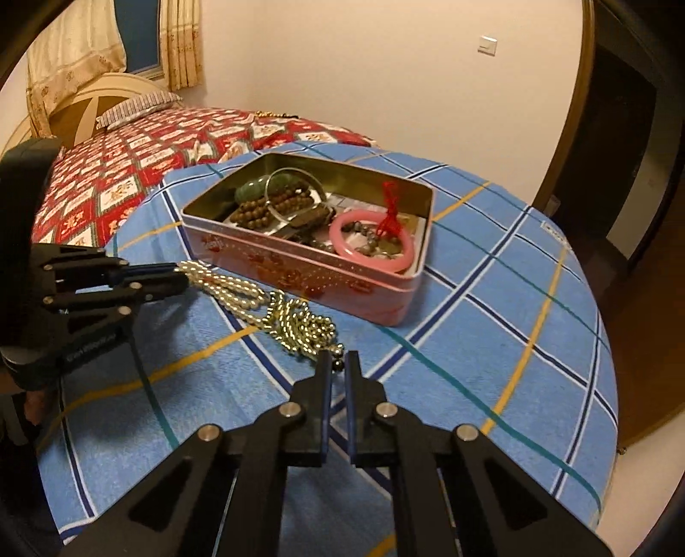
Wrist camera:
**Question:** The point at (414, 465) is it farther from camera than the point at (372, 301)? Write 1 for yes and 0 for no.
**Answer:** 0

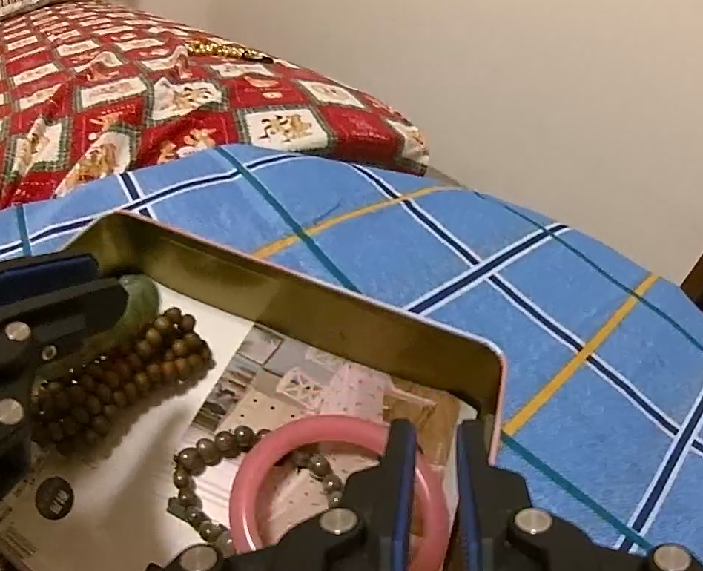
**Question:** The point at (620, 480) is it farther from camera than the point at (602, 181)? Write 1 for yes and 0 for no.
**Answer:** 0

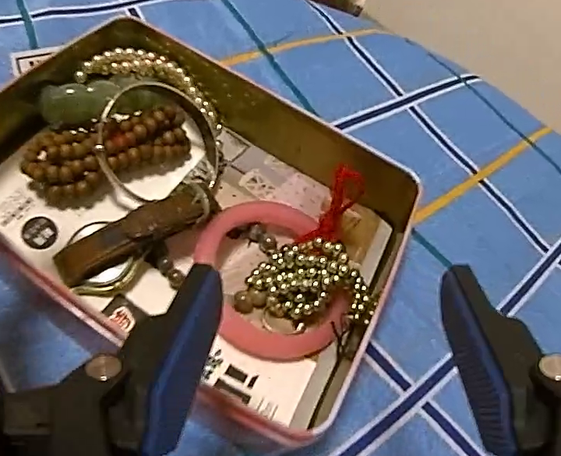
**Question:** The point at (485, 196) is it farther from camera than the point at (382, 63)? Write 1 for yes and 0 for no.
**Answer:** 0

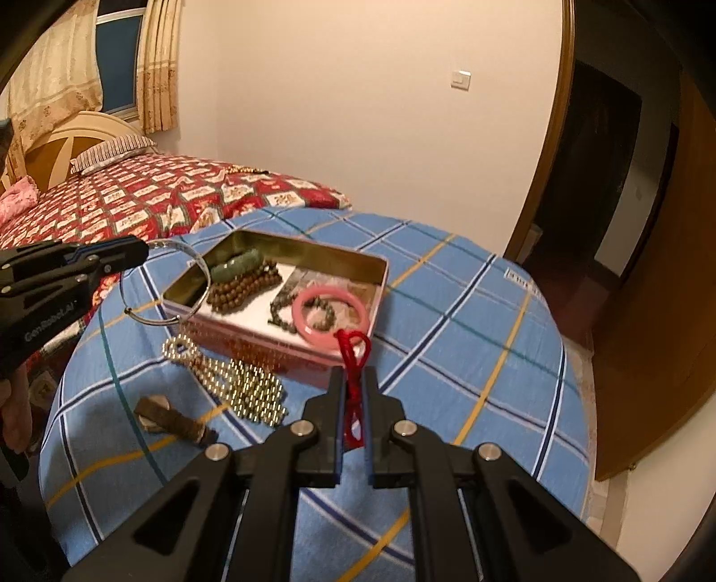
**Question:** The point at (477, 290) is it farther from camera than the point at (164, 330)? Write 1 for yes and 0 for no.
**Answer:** 1

